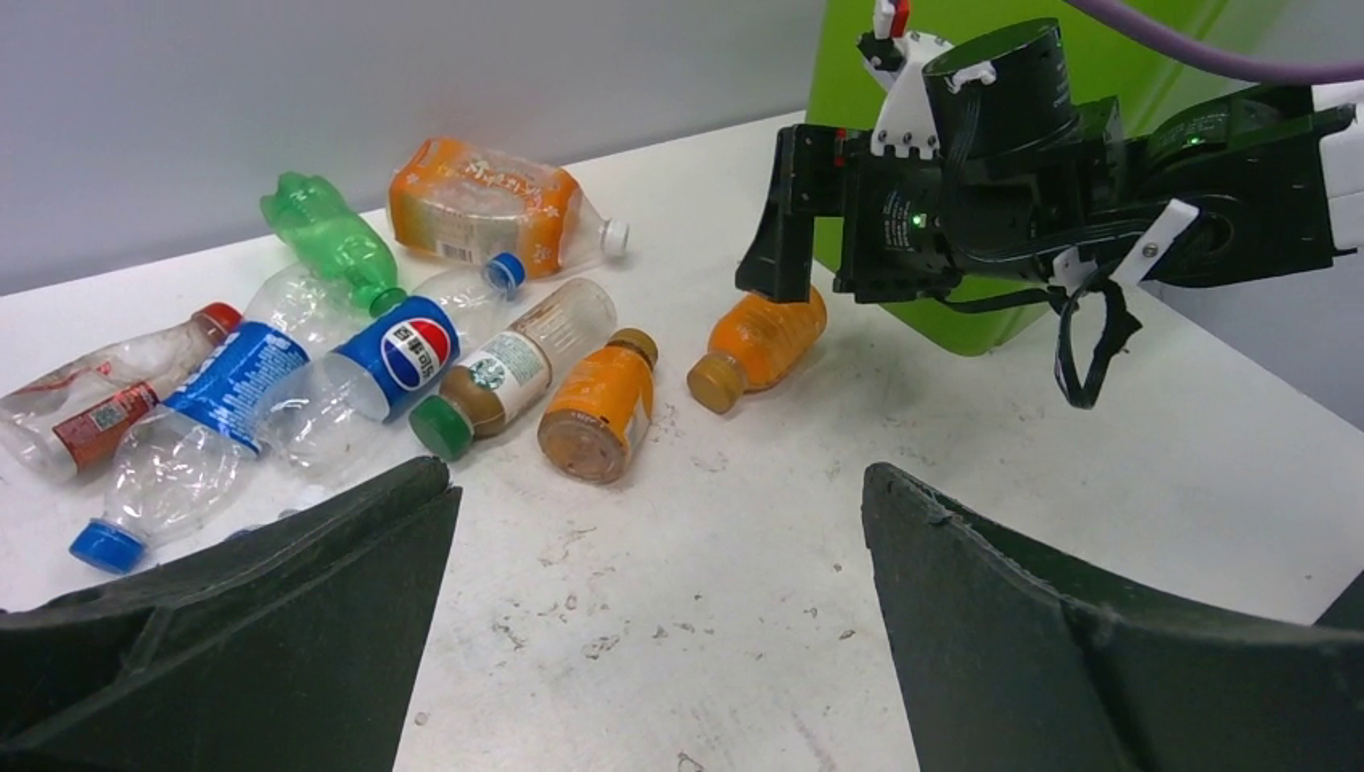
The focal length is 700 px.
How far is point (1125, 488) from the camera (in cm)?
51.4
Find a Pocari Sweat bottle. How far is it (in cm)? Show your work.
Pixel: (187, 451)
Endpoints: (99, 569), (320, 279)
Size in pixels = √((320 − 99)² + (569 − 279)²) = 365 px
Real size ≈ 22.3 cm
Depth = focal length × real size / size in pixels = 700 × 22.3 / 365 = 42.8 cm
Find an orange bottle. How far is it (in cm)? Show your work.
Pixel: (764, 336)
Endpoints: (726, 315), (786, 375)
Size in pixels = √((786 − 726)² + (375 − 315)²) = 85 px
Real size ≈ 6.2 cm
Depth = focal length × real size / size in pixels = 700 × 6.2 / 85 = 51.1 cm
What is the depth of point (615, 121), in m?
0.741
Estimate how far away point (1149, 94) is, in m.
0.410
